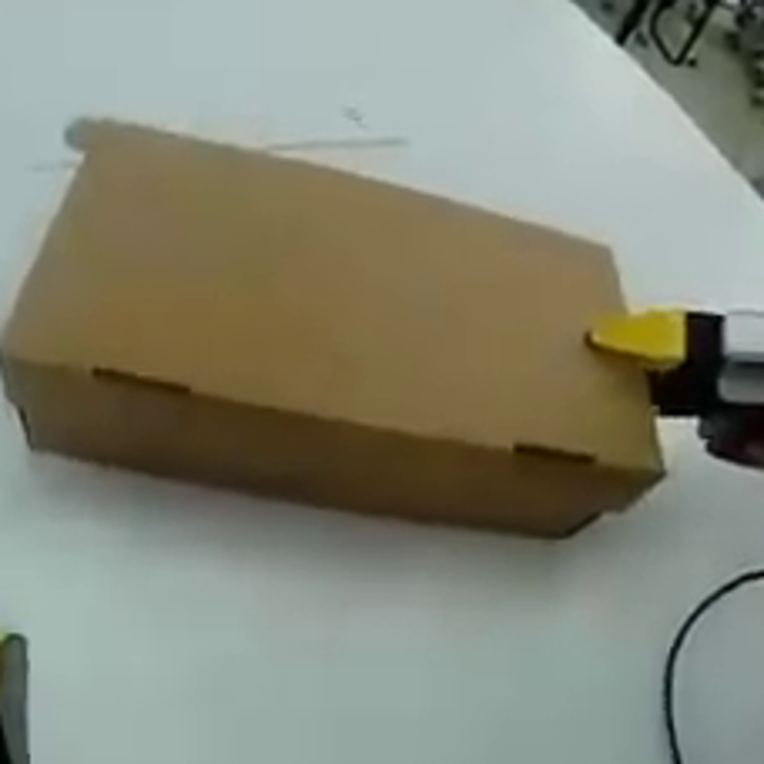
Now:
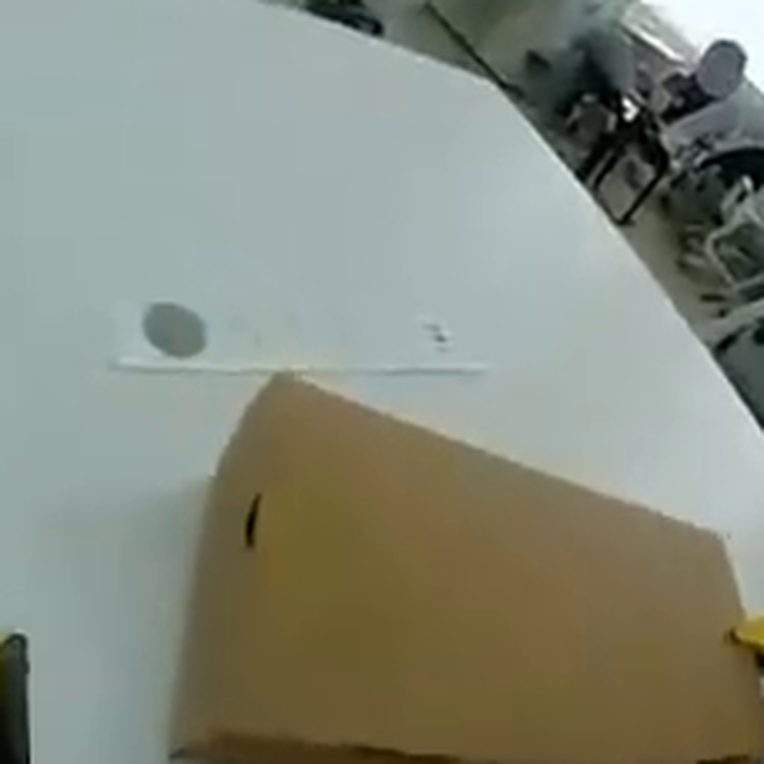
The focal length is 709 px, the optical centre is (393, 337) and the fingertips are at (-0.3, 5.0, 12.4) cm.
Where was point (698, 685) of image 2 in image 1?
[558, 375]
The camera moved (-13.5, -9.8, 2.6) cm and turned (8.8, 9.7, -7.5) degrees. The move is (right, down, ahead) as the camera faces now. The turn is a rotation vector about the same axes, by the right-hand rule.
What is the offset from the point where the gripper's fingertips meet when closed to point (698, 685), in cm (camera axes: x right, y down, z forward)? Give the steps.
In image 1: (558, 375)
Lens distortion: too large to triangulate
Depth by eye ~ 29.6 cm
Right of the camera ~ 15.1 cm
Down from the camera ~ 17.2 cm
From the fingertips = (right, down, depth) - fingertips = (15.1, 17.2, 29.6) - (-0.3, 5.0, 12.4) = (15.4, 12.2, 17.2) cm
Between the fingers? no
